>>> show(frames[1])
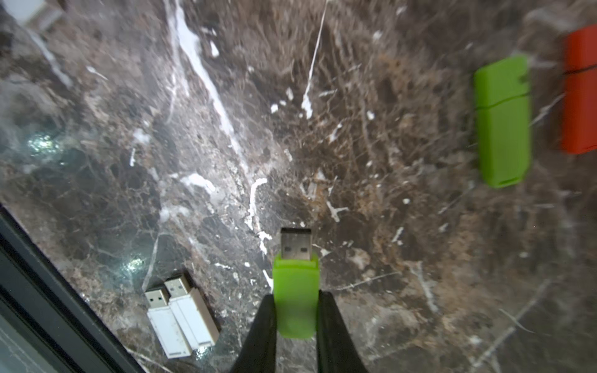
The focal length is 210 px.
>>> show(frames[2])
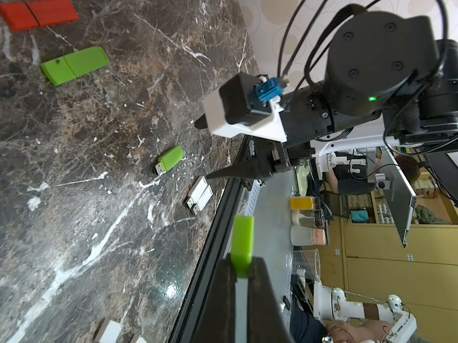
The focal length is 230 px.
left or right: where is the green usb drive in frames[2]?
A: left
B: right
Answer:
A: left
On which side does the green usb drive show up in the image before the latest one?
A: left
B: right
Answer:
B: right
